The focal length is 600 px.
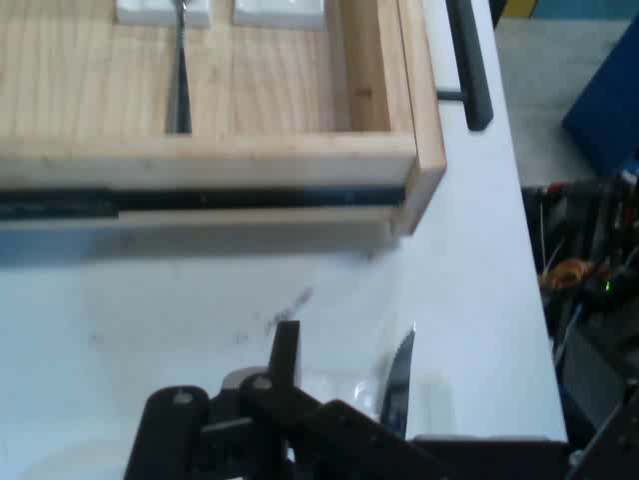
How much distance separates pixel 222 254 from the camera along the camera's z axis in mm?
450

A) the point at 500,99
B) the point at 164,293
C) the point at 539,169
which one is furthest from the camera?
the point at 539,169

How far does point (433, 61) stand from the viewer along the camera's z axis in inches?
21.13

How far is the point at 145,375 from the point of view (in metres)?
0.409

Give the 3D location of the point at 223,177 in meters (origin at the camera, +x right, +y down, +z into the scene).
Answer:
(-0.059, -0.037, 0.365)

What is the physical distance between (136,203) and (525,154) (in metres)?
0.982

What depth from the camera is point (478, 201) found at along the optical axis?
19.14 inches

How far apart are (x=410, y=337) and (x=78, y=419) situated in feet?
0.752

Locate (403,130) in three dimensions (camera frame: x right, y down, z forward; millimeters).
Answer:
(48, -63, 349)

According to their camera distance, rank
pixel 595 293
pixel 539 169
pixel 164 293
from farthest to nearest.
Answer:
pixel 539 169 > pixel 595 293 > pixel 164 293

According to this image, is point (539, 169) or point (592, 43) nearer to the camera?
point (539, 169)

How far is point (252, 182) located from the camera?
0.372 metres

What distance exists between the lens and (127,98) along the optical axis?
47.1cm

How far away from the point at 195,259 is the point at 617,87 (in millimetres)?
906

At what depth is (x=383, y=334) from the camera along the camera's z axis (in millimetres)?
433

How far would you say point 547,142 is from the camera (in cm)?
122.1

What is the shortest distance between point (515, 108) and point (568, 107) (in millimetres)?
113

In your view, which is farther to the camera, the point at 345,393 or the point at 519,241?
the point at 519,241

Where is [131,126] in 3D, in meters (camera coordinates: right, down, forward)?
(-0.143, -0.086, 0.461)

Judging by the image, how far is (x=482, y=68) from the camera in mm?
436

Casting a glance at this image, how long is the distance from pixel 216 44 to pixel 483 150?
23.8 cm

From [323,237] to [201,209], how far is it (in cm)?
10.4
